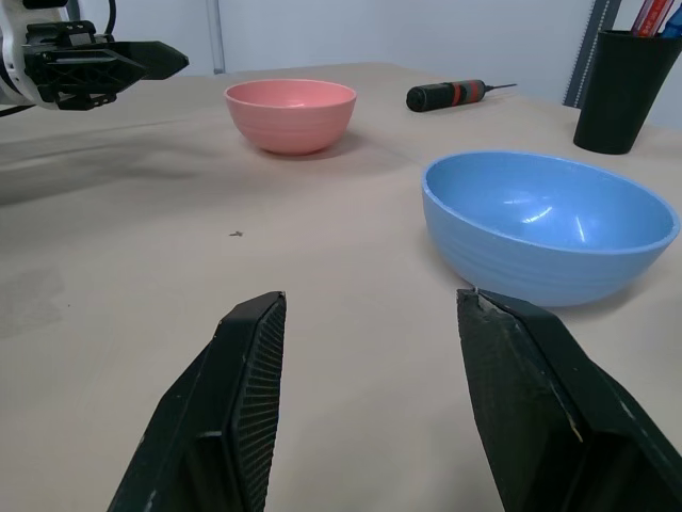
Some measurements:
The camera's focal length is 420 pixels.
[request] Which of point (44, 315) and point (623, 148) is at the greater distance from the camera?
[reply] point (623, 148)
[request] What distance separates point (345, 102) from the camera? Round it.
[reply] ~15 inches
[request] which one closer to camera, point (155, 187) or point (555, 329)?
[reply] point (555, 329)
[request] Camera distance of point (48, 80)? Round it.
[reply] ~12 inches
